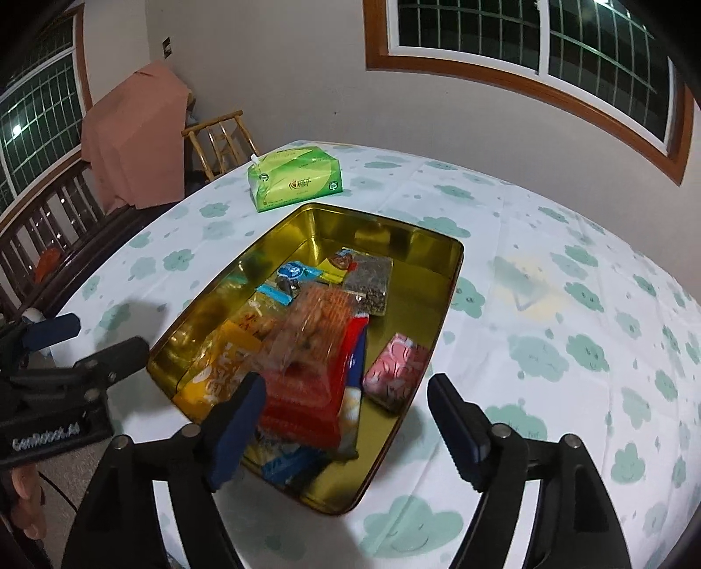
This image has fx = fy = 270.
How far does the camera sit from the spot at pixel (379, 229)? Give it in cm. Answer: It's 26.2cm away.
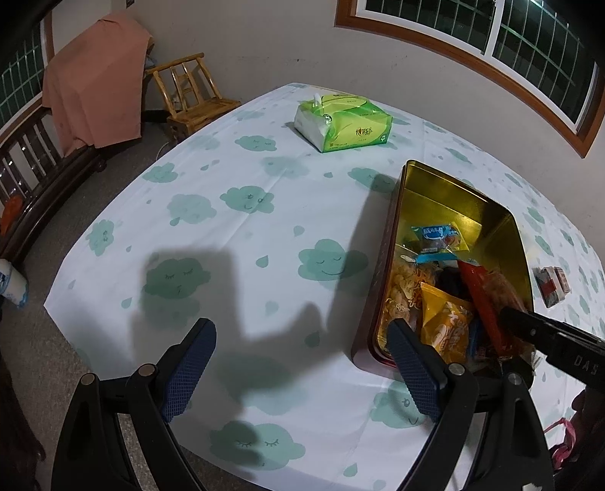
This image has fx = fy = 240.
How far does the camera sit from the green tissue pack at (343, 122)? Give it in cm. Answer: It's 30.4cm away.
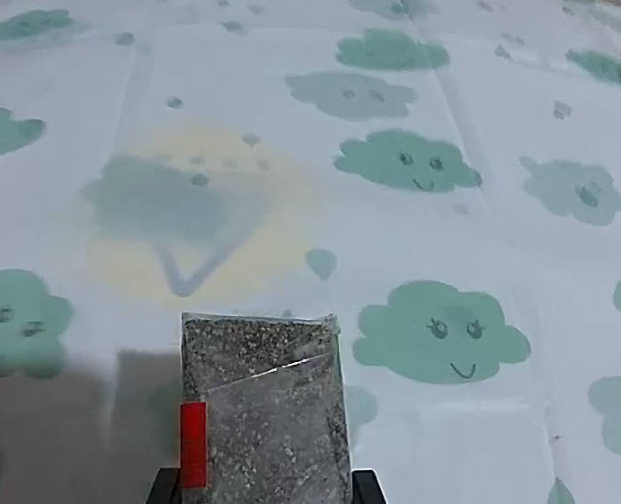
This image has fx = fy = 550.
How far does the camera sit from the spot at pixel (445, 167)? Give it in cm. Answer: It's 25.5cm away.
